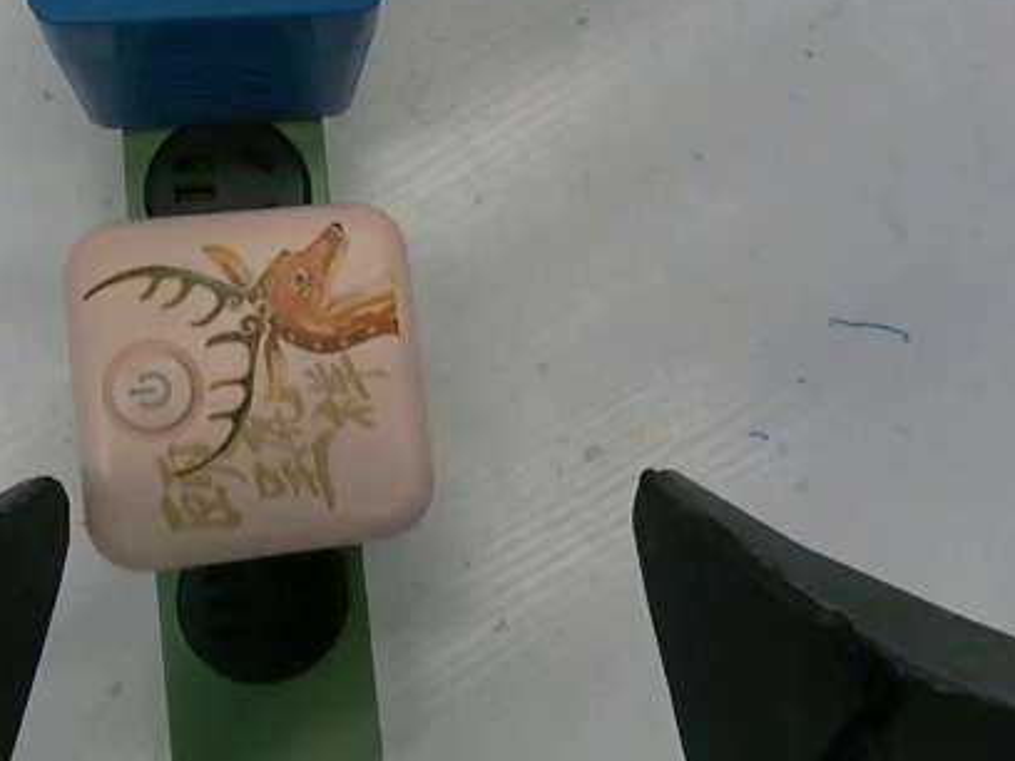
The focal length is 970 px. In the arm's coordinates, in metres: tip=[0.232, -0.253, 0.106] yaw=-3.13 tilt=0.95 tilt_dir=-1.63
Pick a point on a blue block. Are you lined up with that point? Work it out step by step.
Blue block: at (172, 31)
Where the gripper would land if it went straight down: (350, 489)
Offset right in the picture ≈ -0.031 m
Offset up in the picture ≈ 0.077 m
Picture right, in the arm's axes = (cos(yaw), sin(yaw)) = (cos(-3.13), sin(-3.13)) = (-1.000, -0.012)
Picture up, in the arm's axes = (-sin(yaw), cos(yaw)) = (0.012, -1.000)
Move = offset right · picture right + offset up · picture up = -0.031 · (-1.000, -0.012) + 0.077 · (0.012, -1.000) = (0.032, -0.077) m
New position = tip + move = (0.232, -0.253) + (0.032, -0.077) = (0.264, -0.330) m
Length of the move = √(0.032² + (-0.077)²) = 0.083 m
Lined up (within 0.02 m)? 0.083 ≥ 0.02, so no
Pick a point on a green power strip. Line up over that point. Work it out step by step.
Green power strip: at (259, 752)
Where the gripper would land if it went straight down: (350, 489)
Offset right in the picture ≈ -0.016 m
Offset up in the picture ≈ -0.067 m
Picture right, in the arm's axes = (cos(yaw), sin(yaw)) = (cos(-3.13), sin(-3.13)) = (-1.000, -0.012)
Picture up, in the arm's axes = (-sin(yaw), cos(yaw)) = (0.012, -1.000)
Move = offset right · picture right + offset up · picture up = -0.016 · (-1.000, -0.012) + (-0.067) · (0.012, -1.000) = (0.015, 0.067) m
New position = tip + move = (0.232, -0.253) + (0.015, 0.067) = (0.247, -0.186) m
Length of the move = √(0.015² + 0.067²) = 0.069 m
Lined up before moving (within 0.02 m)? 0.069 ≥ 0.02, so no
